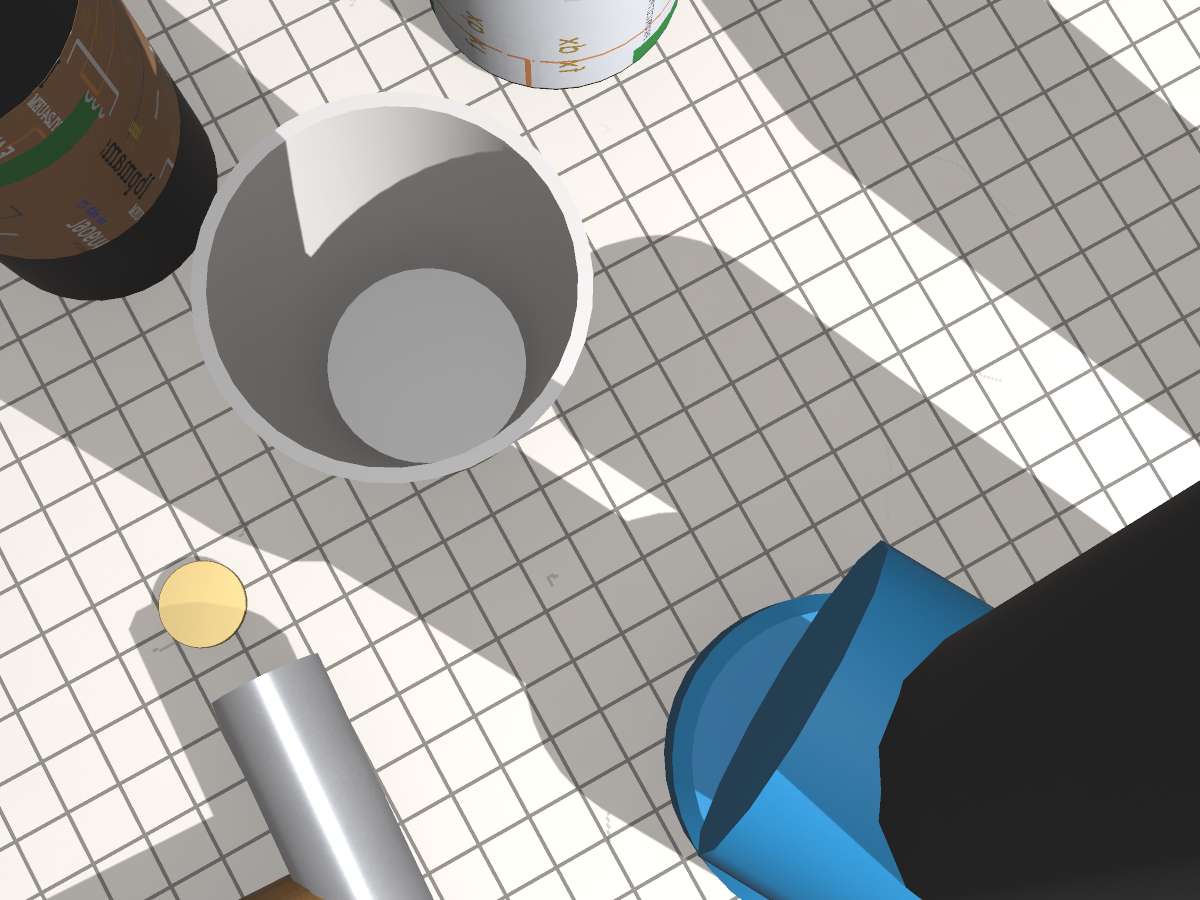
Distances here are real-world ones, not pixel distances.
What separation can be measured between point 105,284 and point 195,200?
30 millimetres

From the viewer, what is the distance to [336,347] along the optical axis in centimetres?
38.5

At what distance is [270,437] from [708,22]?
0.574 ft

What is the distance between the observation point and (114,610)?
1.242 ft

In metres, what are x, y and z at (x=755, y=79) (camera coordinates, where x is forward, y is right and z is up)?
(0.402, 0.040, 0.095)

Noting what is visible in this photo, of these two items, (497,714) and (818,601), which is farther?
(497,714)

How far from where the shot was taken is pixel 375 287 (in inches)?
15.25

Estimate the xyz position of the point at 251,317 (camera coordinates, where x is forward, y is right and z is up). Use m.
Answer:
(0.329, -0.073, 0.028)

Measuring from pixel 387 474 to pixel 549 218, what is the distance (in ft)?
0.206

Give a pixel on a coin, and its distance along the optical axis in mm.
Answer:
(202, 604), 377 mm

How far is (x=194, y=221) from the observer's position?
381 millimetres

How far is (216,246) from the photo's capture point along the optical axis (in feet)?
1.007

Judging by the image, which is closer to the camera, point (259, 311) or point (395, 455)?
point (259, 311)

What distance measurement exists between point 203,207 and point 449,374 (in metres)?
0.073

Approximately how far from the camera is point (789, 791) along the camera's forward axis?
219 mm

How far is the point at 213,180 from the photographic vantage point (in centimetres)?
38.9

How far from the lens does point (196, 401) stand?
1.267 ft

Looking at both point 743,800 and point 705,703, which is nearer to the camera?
point 743,800
